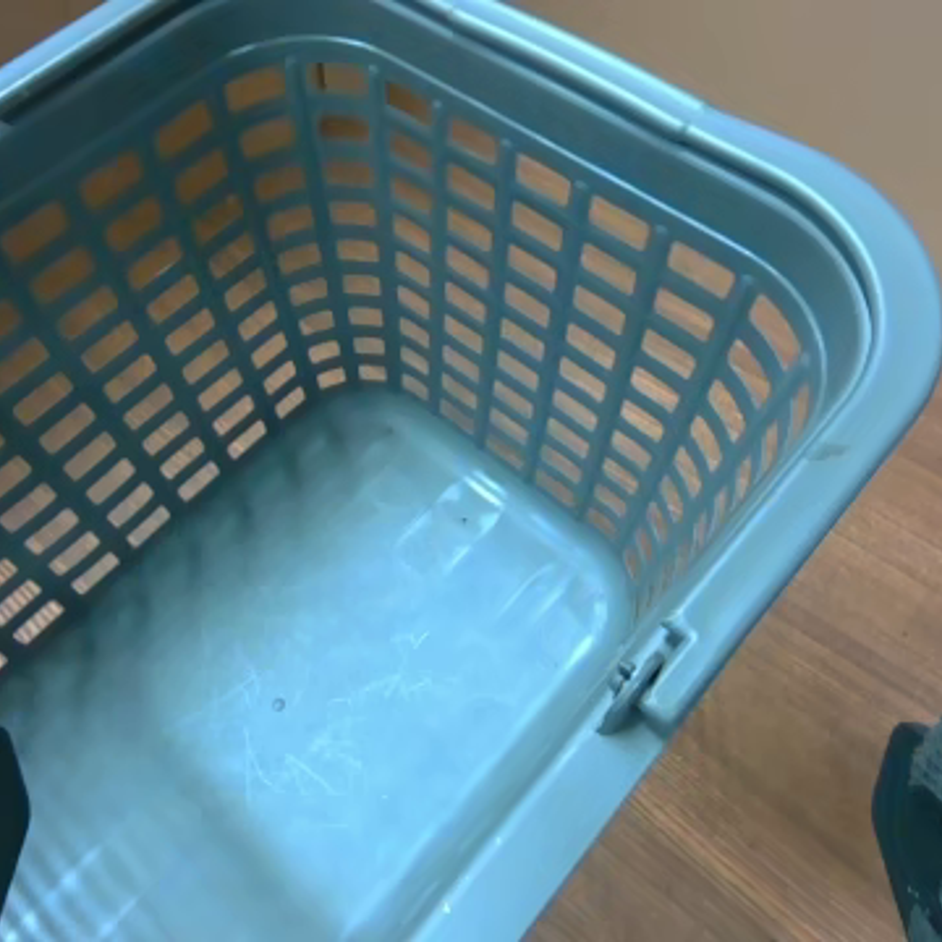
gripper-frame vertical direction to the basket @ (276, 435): down
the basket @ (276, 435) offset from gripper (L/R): left 11 centimetres
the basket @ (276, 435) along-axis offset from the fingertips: 39 centimetres
